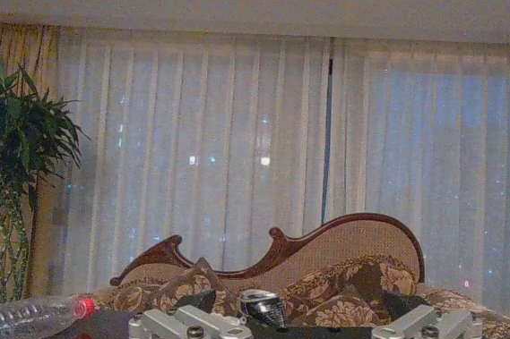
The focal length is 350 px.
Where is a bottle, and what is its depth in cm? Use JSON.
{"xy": [34, 318], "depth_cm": 50.2}
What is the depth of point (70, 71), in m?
2.665
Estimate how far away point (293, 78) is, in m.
2.606
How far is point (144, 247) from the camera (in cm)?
260.8
